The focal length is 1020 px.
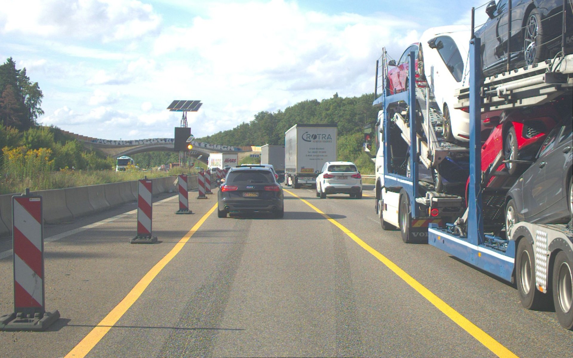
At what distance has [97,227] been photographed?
78.9 feet

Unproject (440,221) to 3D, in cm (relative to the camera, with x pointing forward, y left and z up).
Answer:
(1854, -283, -84)

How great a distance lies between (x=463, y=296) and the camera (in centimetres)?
1190

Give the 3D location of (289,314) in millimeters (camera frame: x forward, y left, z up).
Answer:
(10302, -52, -1393)

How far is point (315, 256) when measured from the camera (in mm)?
16858

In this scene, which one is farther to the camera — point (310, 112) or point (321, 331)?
point (310, 112)

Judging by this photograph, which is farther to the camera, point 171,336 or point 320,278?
point 320,278

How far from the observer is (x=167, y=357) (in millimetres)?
8141

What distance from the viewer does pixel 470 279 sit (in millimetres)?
13567

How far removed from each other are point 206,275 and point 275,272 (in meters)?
1.04

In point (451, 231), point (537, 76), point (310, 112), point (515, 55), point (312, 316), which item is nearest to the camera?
point (312, 316)

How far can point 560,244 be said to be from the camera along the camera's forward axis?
975cm

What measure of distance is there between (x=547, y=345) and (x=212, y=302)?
400 centimetres

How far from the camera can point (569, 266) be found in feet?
31.0

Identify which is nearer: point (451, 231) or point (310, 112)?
point (451, 231)

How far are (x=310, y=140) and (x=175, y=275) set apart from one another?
4957cm

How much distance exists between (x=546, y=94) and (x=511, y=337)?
2991mm

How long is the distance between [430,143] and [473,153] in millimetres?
1418

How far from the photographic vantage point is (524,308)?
1102 centimetres

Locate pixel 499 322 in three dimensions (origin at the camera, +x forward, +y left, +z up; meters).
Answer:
(10.09, -2.12, -1.44)

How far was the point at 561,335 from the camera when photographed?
9.37m

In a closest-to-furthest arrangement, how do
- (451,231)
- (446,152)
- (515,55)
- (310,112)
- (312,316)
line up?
(312,316) < (515,55) < (451,231) < (446,152) < (310,112)

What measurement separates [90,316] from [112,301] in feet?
3.68
